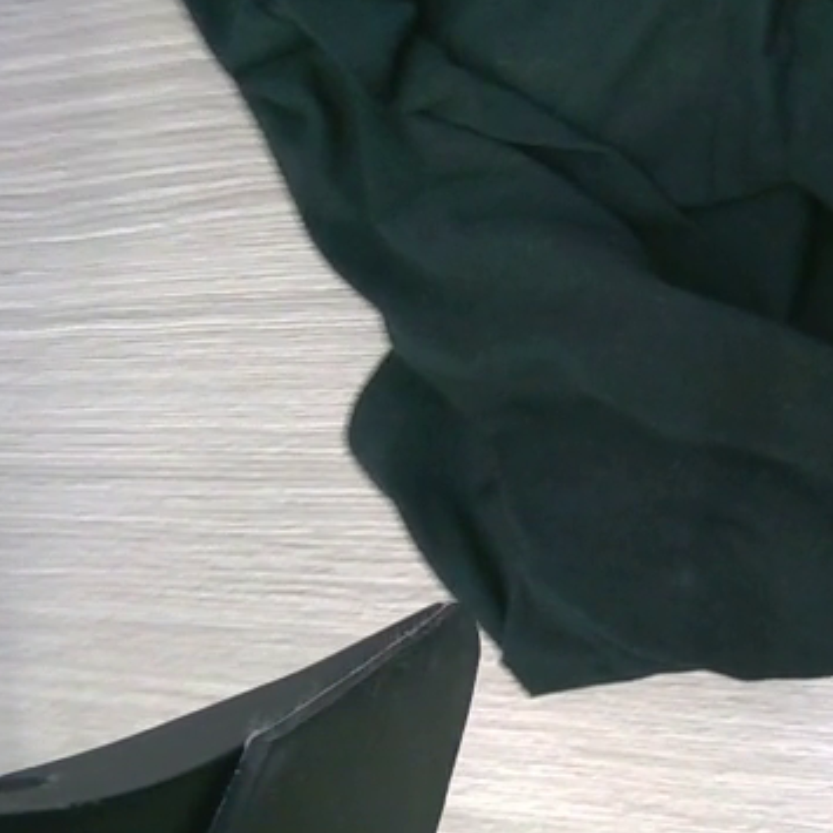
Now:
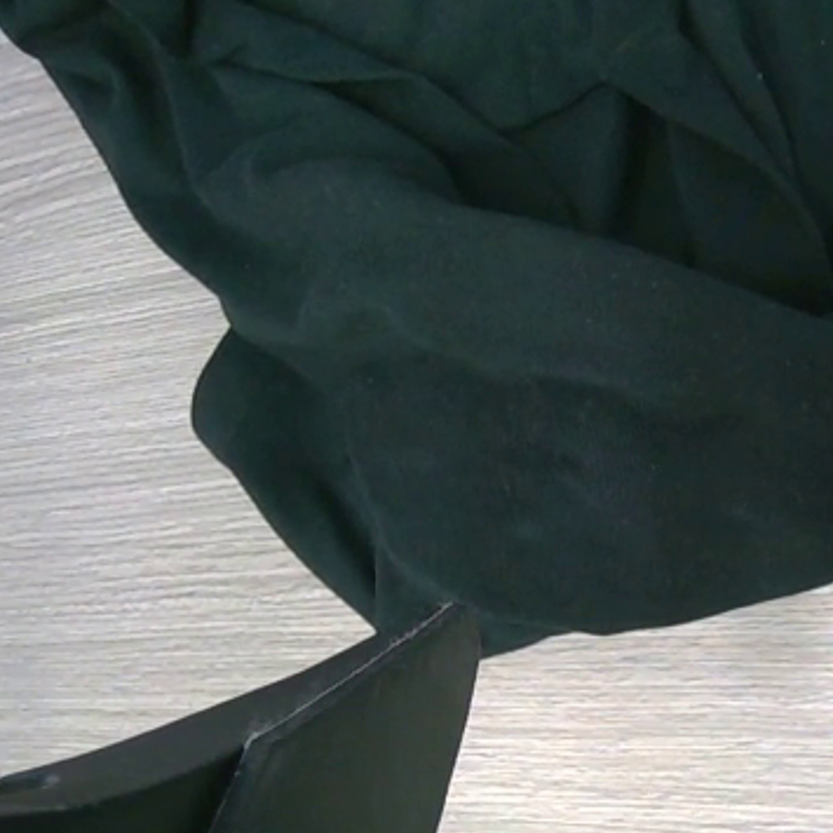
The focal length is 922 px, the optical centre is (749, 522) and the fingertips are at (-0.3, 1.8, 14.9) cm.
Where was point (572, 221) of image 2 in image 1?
[748, 302]
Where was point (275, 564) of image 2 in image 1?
[394, 573]
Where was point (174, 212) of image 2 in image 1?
[348, 237]
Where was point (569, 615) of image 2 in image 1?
[717, 660]
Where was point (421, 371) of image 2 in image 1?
[586, 420]
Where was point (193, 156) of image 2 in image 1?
[378, 191]
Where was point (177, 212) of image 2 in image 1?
[350, 238]
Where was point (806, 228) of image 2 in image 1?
out of view
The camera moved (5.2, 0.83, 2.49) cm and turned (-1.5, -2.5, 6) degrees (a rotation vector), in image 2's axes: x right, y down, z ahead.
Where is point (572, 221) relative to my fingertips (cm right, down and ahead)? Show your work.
Same point in image 1: (748, 302)
Lens distortion: small
Without the rotation = (748, 302) rotated by (1.5, 2.5, -6) degrees = (764, 275)
Shift in x = 764 - 572 = 192 px
Pixels from centre = 764 - 749 = 15 px
Depth = (focal length * move right - pixels from centre * move ahead) / shift = (922 * 5.2 - 15 * 2.49) / 192 = (4794.4 - 37.35) / 192 = 4757.05 / 192 = 24.8 cm
Right of the camera = (x - centre x) * depth / focal length = (572 - 749) * 24.8 / 922 = -4.8 cm
Down from the camera = (y - centre y) * depth / focal length = (221 - 522) * 24.8 / 922 = -8.1 cm
Offset = (right, down, depth) - fingertips = (-4.8, -8.1, 24.8) - (-0.3, 1.8, 14.9) = (-4.5, -9.9, 9.9) cm
If I closed now, would that point be between the fingertips? no
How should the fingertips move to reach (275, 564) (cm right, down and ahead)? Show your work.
Same point in image 1: (394, 573)
Lens distortion: small
Without the rotation = (394, 573) rotated by (1.5, 2.5, -6) degrees = (446, 582)
Shift in x = 446 - 275 = 171 px
Pixels from centre = 446 - 749 = -303 px
Depth = (focal length * move right - pixels from centre * move ahead) / shift = (922 * 5.2 - (-303) * 2.49) / 171 = (4794.4 - (-754.47)) / 171 = 5548.87 / 171 = 32.4 cm
Right of the camera = (x - centre x) * depth / focal length = (275 - 749) * 32.4 / 922 = -16.7 cm
Down from the camera = (y - centre y) * depth / focal length = (564 - 522) * 32.4 / 922 = 1.5 cm
Offset = (right, down, depth) - fingertips = (-16.7, 1.5, 32.4) - (-0.3, 1.8, 14.9) = (-16.4, -0.3, 17.5) cm
If I closed now, would that point be between the fingertips? no
